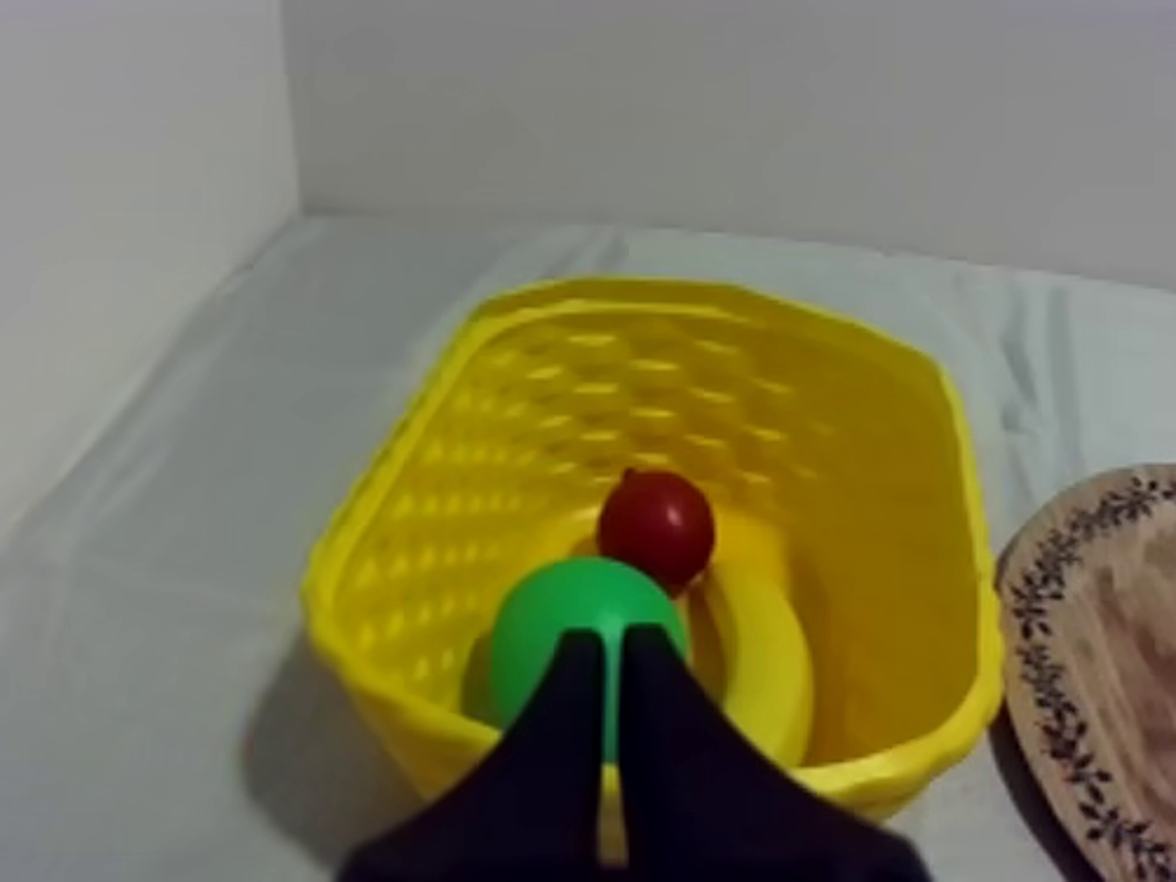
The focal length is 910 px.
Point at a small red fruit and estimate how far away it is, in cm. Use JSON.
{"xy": [653, 521], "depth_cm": 36.2}
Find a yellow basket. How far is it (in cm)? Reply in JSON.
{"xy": [604, 374], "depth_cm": 39.8}
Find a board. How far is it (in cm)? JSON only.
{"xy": [1170, 564], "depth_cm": 39.3}
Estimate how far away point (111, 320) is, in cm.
51.1
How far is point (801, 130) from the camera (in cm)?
64.9
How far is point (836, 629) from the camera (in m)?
0.351
